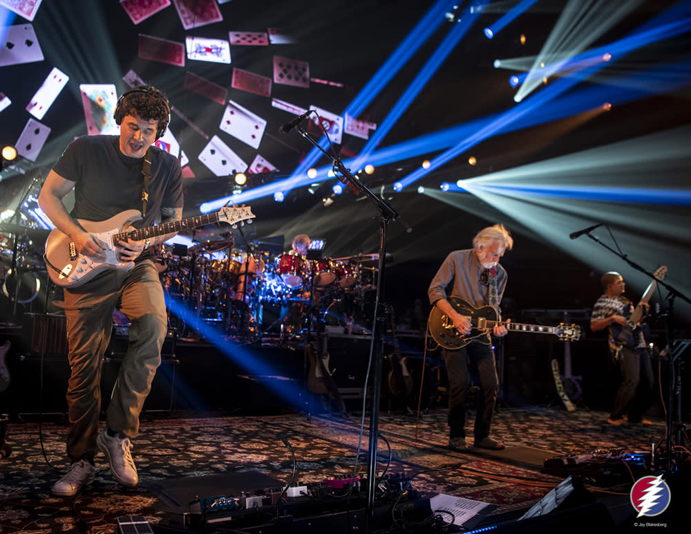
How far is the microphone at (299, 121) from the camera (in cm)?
261.6
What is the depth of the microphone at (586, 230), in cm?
458.6
